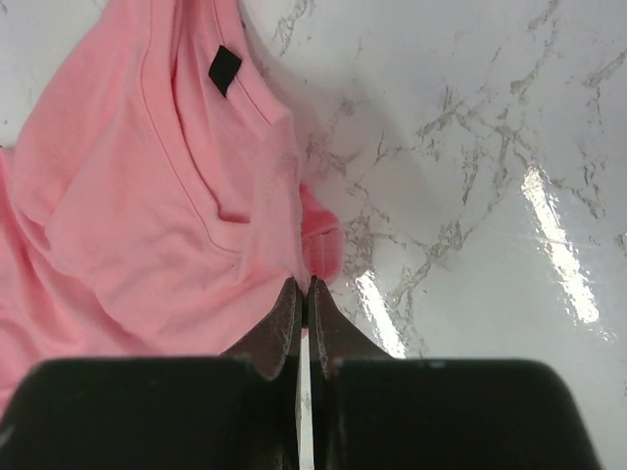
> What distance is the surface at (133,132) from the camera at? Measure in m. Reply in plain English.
0.232 m, roughly.
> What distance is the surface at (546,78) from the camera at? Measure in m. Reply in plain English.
0.158 m, roughly.
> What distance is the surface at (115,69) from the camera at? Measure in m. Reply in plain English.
0.236 m, roughly.
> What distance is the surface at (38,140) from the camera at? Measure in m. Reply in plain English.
0.256 m, roughly.
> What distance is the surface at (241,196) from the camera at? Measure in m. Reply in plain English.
0.214 m, roughly.
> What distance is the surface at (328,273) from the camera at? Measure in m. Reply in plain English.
0.196 m, roughly.
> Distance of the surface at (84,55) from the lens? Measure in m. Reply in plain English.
The depth is 0.238 m.
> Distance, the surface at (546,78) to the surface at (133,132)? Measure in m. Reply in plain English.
It comes to 0.220 m.
